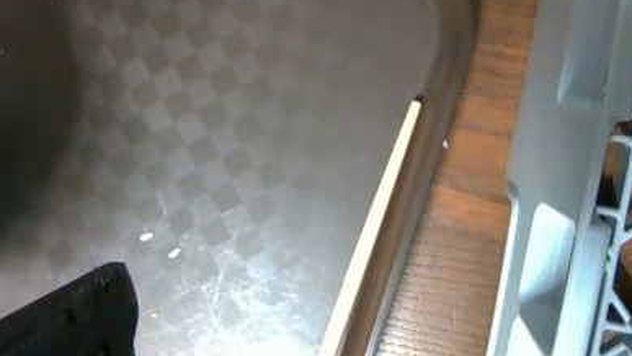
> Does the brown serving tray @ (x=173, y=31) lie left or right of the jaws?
Left
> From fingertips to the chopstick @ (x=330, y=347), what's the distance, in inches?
About 6.6 inches
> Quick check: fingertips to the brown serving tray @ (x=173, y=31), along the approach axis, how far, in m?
About 0.172 metres
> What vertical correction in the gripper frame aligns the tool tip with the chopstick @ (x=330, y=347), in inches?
Down by 5.0 inches
